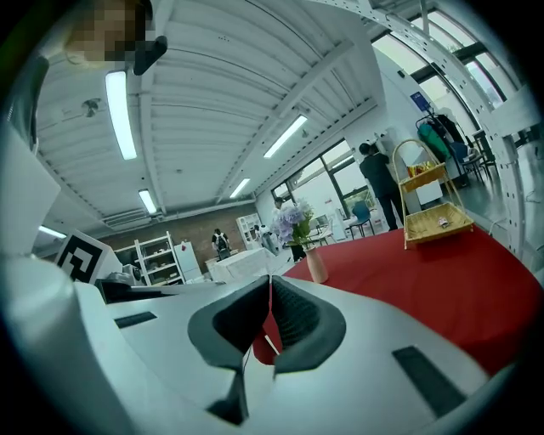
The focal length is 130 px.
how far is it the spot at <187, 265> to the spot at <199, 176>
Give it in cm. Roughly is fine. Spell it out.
two hundred sixty-three centimetres

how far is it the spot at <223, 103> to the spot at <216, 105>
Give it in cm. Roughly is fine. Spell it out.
twelve centimetres

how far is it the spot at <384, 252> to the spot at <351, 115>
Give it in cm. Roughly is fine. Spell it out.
three hundred fifty-seven centimetres

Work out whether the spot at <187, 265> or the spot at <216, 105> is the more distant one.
the spot at <187, 265>

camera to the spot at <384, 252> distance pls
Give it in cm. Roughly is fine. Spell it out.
thirty-seven centimetres

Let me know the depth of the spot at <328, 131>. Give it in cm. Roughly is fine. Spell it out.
two hundred ninety-one centimetres

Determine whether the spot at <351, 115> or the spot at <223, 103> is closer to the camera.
the spot at <223, 103>

